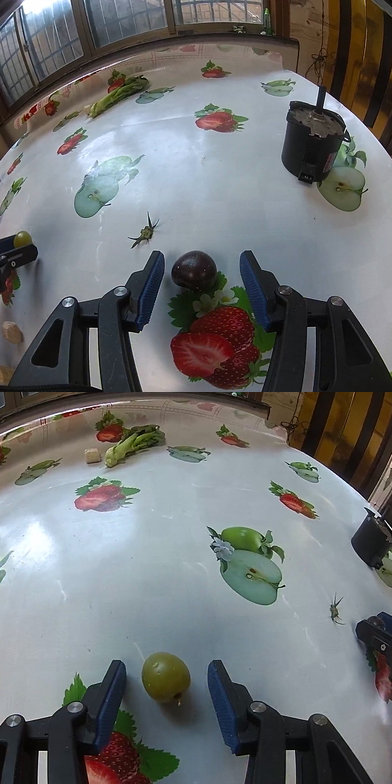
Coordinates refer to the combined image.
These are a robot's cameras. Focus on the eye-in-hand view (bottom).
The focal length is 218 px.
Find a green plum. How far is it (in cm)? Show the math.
Pixel: (165, 677)
Endpoints: (142, 667), (188, 689)
Size in pixels = sqrt((188 - 142)^2 + (689 - 667)^2) = 51 px
Actual size ≈ 2.6 cm
Depth = focal length * actual size / size in pixels = 218 * 2.6 / 51 = 11.1 cm
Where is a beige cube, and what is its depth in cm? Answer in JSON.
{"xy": [92, 455], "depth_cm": 25.8}
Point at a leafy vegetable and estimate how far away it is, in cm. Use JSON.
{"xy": [134, 444], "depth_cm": 27.1}
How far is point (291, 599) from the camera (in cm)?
16.0
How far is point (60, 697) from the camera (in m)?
0.114
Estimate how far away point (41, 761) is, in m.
0.092
